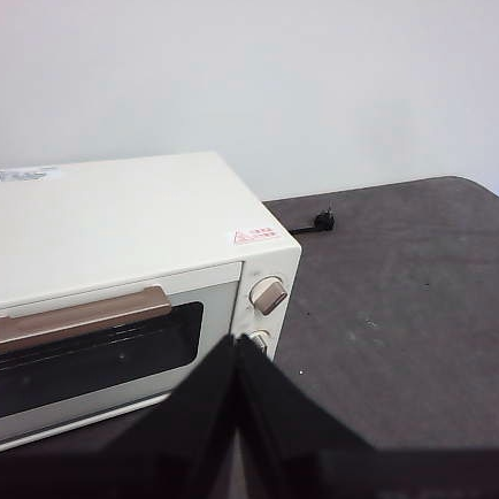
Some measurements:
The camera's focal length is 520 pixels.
> In 3D, how far are the fingertips from the cream oven?
Roughly 309 mm.
